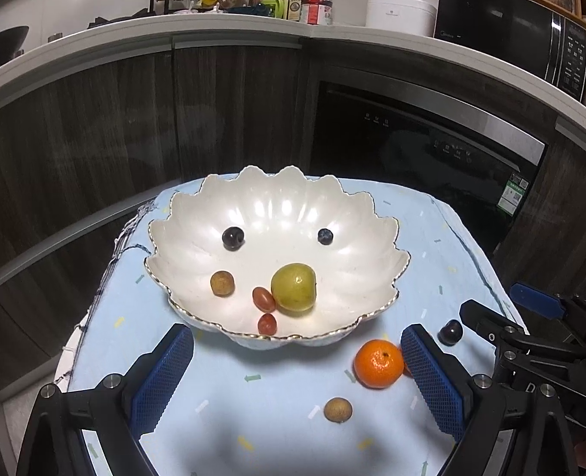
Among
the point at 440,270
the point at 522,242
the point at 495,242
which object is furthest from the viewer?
the point at 495,242

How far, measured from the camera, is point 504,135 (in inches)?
14.11

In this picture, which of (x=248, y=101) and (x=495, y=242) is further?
(x=248, y=101)

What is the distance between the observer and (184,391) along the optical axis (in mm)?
191

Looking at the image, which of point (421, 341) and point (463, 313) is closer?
point (421, 341)

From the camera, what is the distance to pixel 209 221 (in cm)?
34.0

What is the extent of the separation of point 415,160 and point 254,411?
1.909 ft

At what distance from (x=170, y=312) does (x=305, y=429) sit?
0.592 ft

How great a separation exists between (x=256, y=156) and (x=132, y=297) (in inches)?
21.33

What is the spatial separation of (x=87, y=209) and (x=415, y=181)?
0.747 meters

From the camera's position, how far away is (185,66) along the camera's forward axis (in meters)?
0.430

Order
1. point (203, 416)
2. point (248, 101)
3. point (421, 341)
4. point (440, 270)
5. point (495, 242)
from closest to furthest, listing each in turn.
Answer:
point (421, 341), point (203, 416), point (440, 270), point (495, 242), point (248, 101)

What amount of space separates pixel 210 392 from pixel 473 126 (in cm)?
60.3

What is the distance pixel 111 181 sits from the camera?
45.4cm

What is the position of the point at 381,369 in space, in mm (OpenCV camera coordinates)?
(76, 111, 195)

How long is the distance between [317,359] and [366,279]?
0.355 ft

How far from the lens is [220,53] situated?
18.16 inches

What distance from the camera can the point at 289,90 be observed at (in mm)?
650

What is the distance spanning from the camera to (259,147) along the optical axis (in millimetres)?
696

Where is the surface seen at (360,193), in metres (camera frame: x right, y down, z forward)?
(0.093, -0.061, 0.351)

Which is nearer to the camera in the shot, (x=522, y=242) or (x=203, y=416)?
(x=203, y=416)

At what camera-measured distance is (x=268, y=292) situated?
26.6cm

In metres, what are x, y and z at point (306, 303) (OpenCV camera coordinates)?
(0.013, 0.063, 0.247)
